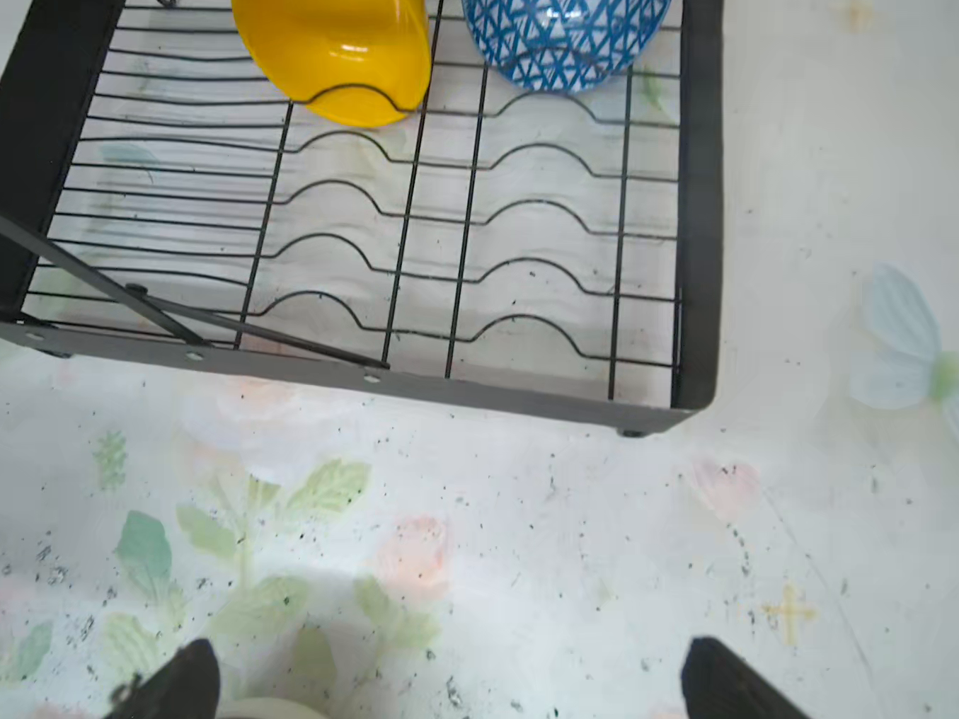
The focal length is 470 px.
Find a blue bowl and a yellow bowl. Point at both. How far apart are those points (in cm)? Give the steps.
Blue bowl: at (562, 6), depth ≈ 26.1 cm
Yellow bowl: at (331, 18), depth ≈ 28.5 cm
Difference across the image ≈ 13.4 cm
Depth difference = 28.5 − 26.1 = 2.4 cm
Total distance = √(difference across the image² + depth difference²) = √(13.4² + 2.4²) = 13.6 cm
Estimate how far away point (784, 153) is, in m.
0.302
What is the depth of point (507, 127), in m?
0.305
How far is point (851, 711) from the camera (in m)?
0.235
